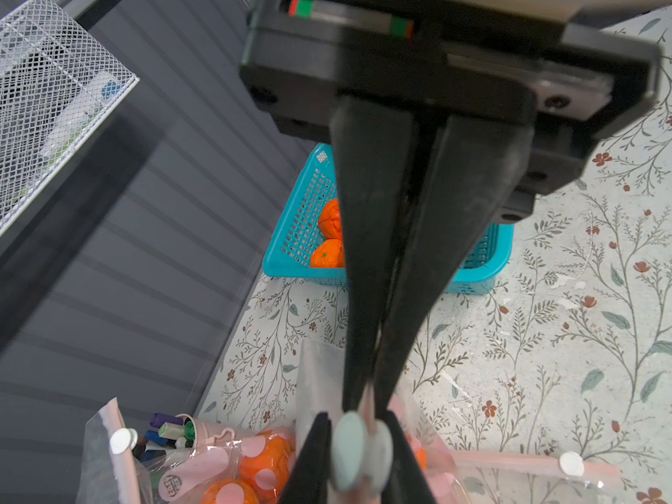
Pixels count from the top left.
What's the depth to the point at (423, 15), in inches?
That's 2.6 inches.

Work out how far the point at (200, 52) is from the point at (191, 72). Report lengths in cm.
approx 4.6 centimeters

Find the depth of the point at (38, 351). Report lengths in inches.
About 17.4 inches from the camera.

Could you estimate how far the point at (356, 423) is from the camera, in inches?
I'd say 3.2 inches.

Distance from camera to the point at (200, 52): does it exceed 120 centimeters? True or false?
false

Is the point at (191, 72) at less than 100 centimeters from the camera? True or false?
true

